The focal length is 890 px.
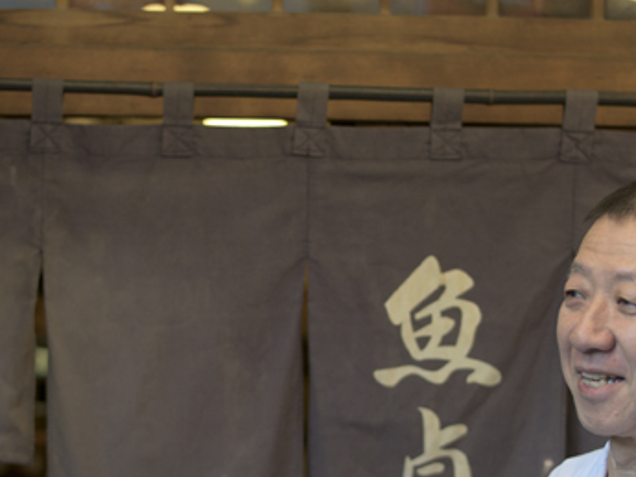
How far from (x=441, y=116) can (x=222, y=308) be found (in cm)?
97

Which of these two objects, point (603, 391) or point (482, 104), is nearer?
point (603, 391)

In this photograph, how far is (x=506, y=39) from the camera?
127 inches

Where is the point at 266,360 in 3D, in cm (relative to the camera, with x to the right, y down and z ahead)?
(-18, 42, 299)

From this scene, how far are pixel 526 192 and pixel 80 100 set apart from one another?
1560 mm

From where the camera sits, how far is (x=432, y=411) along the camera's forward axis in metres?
2.99

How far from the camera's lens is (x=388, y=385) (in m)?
3.00

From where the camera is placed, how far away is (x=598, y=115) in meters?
3.16

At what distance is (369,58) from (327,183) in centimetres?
48

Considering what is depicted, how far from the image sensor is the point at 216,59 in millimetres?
3151

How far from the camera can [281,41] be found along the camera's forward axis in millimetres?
3195

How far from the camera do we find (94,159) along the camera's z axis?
3.02 metres

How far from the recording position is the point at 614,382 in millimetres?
1689

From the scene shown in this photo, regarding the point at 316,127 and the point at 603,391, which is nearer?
the point at 603,391

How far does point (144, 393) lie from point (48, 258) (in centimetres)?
56

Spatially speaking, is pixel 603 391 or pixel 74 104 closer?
pixel 603 391

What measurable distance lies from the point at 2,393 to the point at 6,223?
1.87 feet

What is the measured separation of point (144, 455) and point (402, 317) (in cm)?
99

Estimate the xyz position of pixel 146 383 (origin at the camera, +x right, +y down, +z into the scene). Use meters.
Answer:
(-0.58, 0.49, 2.94)

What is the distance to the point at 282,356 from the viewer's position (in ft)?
9.86

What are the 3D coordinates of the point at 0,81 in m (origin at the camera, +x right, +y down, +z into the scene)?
(-1.03, -0.50, 2.93)
